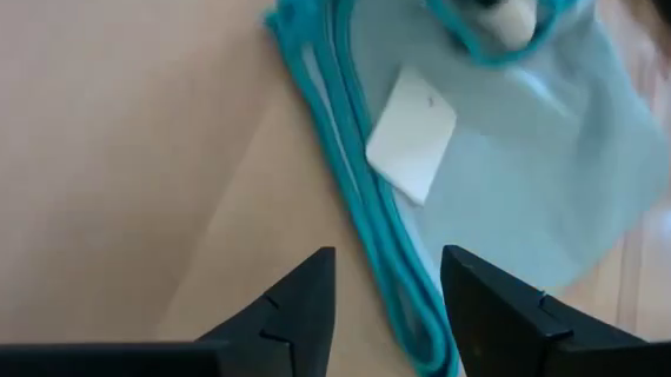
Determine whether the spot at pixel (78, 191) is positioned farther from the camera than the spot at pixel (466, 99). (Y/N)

N.

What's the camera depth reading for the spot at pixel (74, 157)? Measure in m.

About 0.104 m.

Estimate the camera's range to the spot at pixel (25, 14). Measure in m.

About 0.104 m.

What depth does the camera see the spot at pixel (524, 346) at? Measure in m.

About 0.059 m.

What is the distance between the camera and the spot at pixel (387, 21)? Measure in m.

About 0.163 m.

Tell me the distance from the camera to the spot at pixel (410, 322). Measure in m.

About 0.143 m.

